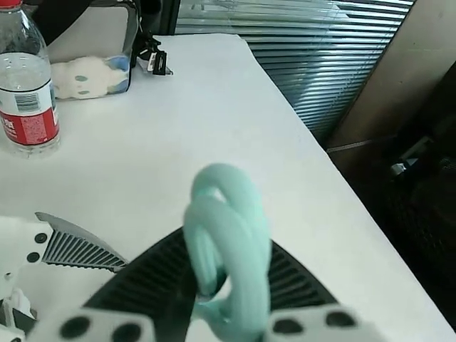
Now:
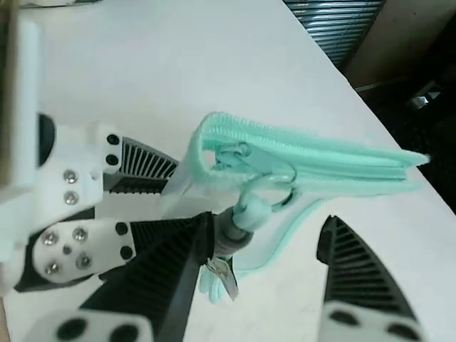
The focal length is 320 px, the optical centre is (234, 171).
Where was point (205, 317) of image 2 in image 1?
out of view
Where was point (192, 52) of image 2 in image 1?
[198, 133]
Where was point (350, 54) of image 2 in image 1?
[343, 115]
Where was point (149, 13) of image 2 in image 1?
[164, 100]
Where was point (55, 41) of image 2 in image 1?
[89, 127]
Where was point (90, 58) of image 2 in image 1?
[116, 141]
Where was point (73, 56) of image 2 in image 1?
[102, 140]
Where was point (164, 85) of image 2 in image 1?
[173, 163]
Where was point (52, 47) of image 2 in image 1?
[86, 132]
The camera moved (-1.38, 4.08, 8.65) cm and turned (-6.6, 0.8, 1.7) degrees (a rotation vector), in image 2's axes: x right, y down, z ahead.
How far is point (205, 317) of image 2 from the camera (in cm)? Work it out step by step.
Match in image 1: out of view, so can't triangulate
Depth by eye ≈ 28.6 cm
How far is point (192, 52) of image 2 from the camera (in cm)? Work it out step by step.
Match in image 1: (198, 133)
Lens distortion: small
With the camera's turn undone = (198, 133) rotated by (6.6, -0.8, -1.7) degrees = (191, 96)
Disparity in y = 96 - 52 = 44 px
Pixels from centre = 96 - 171 = -75 px
Depth = (focal length · move down - pixels from centre · move ahead) / disparity = (320 · 4.08 - (-75) · 8.65) / 44 = (1305.6 - (-648.75)) / 44 = 1954.35 / 44 = 44.4 cm
